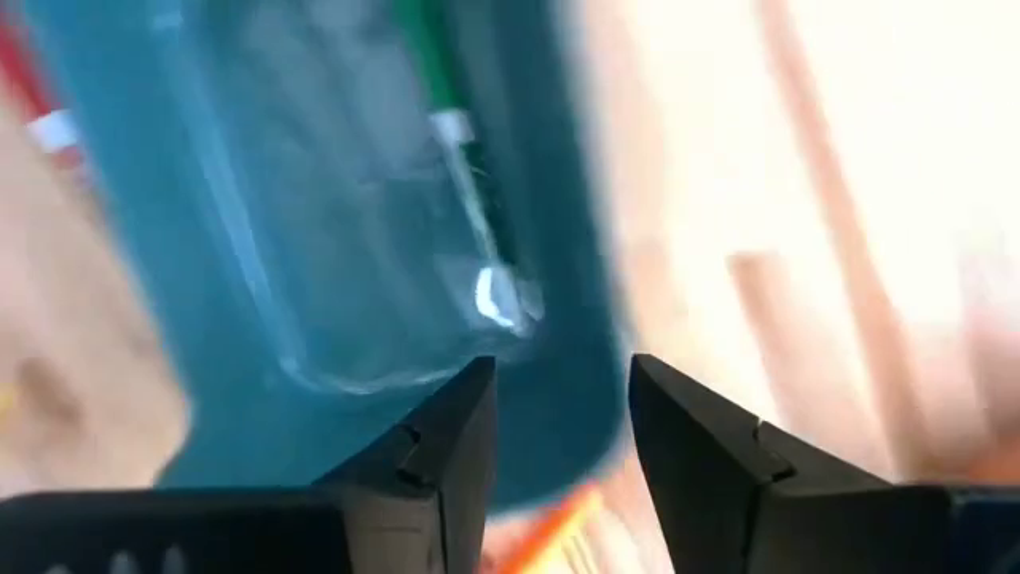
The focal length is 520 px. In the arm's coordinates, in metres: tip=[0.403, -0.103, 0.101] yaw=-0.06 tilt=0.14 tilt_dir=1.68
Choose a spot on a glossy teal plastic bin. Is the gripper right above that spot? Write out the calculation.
Glossy teal plastic bin: at (321, 239)
Going straight down, the gripper lands at: (553, 280)
Offset right in the image ≈ -0.093 m
Offset up in the image ≈ 0.015 m
Image right, in the arm's axes = (cos(yaw), sin(yaw)) = (cos(-0.06), sin(-0.06)) = (0.998, -0.060)
Image up, in the arm's axes = (-sin(yaw), cos(yaw)) = (0.060, 0.998)
Move = offset right × image right + offset up × image up = -0.093 × (0.998, -0.060) + 0.015 × (0.060, 0.998) = (-0.092, 0.021) m
Target = tip + move = (0.403, -0.103) + (-0.092, 0.021) = (0.311, -0.082) m
Length of the move = √((-0.092)² + 0.021²) = 0.094 m
Lined up (within 0.02 m)? 0.094 ≥ 0.02, so no
